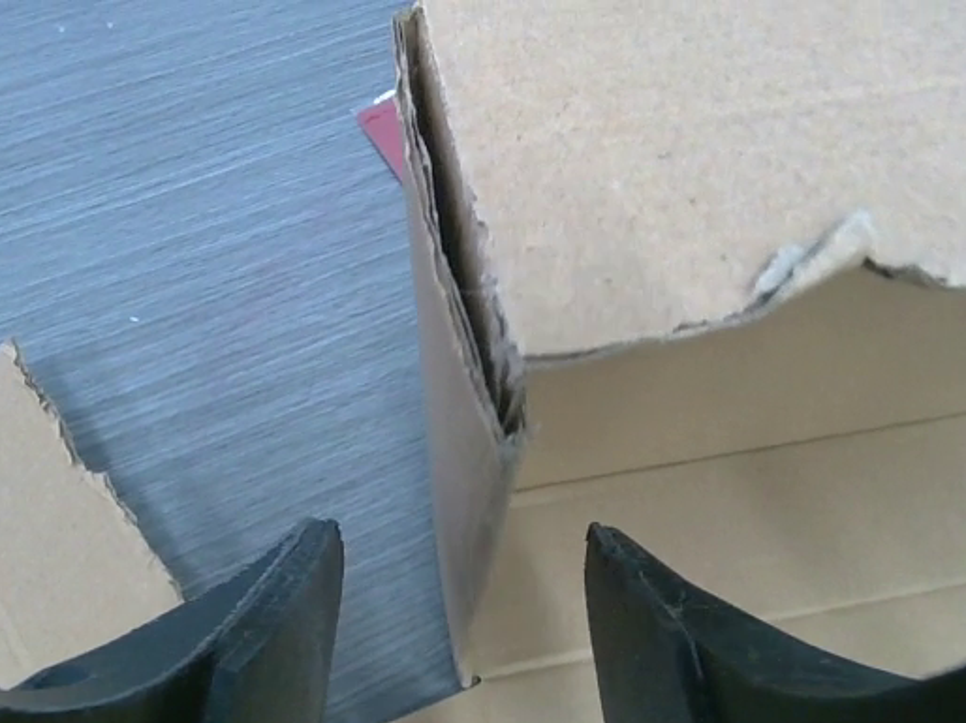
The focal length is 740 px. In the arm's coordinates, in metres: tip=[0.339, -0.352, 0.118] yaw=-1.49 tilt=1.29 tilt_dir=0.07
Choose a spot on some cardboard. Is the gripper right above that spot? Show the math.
Cardboard: at (839, 432)
Spot straight below the gripper: (453, 631)
Gap right in the image ≈ 0.138 m
Gap up in the image ≈ 0.069 m
Image right, in the arm's axes = (cos(yaw), sin(yaw)) = (cos(-1.49), sin(-1.49)) = (0.081, -0.997)
Image up, in the arm's axes = (-sin(yaw), cos(yaw)) = (0.997, 0.081)
Move = gap right * image right + gap up * image up = 0.138 * (0.081, -0.997) + 0.069 * (0.997, 0.081) = (0.080, -0.132) m
Target = tip + move = (0.339, -0.352) + (0.080, -0.132) = (0.419, -0.484) m
Distance to move = sqrt(0.080^2 + (-0.132)^2) = 0.154 m
Lined up (within 0.02 m)? 0.154 >= 0.02, so no
